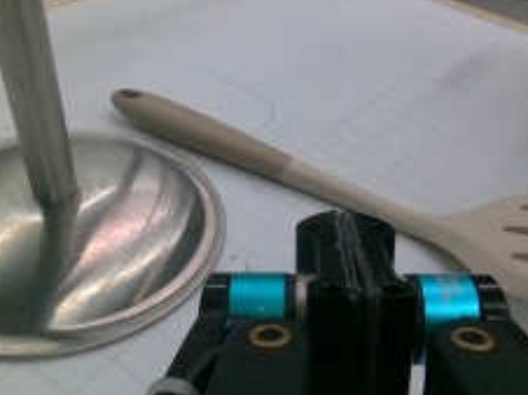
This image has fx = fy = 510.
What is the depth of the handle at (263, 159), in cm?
29.1
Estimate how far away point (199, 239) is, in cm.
23.5
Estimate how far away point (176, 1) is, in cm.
45.7
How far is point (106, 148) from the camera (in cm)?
27.1
